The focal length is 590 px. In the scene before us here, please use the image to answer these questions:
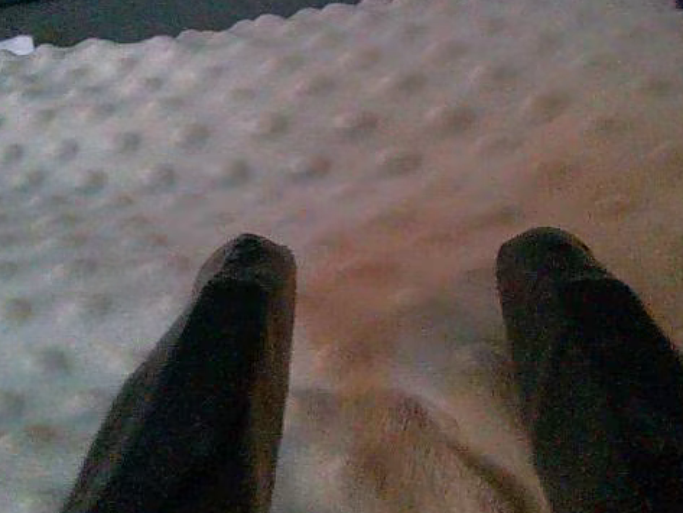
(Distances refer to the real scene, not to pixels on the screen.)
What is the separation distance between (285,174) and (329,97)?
0.033 meters

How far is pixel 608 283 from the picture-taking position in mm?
76

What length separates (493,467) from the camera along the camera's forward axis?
9.9 centimetres

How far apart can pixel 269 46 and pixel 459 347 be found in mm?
137

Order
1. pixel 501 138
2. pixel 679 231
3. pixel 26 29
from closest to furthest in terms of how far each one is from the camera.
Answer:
1. pixel 679 231
2. pixel 501 138
3. pixel 26 29

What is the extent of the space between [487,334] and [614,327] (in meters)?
0.042

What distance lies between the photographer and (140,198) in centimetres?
17.3

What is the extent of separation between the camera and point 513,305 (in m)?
0.095

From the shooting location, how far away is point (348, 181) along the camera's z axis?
15.5cm

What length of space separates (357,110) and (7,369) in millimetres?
112

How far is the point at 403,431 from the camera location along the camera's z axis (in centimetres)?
10.6

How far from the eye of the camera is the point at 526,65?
17.7 centimetres

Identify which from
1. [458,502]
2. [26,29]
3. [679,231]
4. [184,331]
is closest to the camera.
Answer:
[184,331]

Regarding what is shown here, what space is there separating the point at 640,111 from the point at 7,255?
0.585 ft

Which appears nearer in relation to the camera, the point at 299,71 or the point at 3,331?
the point at 3,331

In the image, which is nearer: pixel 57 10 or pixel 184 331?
pixel 184 331

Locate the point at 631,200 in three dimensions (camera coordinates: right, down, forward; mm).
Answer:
(69, -13, 135)

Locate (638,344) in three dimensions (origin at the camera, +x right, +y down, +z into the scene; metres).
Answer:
(0.034, 0.010, 0.066)

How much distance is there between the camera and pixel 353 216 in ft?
0.490

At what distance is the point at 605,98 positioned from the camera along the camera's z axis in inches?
6.35

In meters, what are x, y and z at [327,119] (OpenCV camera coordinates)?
(-0.004, -0.041, 0.170)

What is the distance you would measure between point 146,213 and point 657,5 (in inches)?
7.10

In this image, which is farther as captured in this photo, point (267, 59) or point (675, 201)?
point (267, 59)
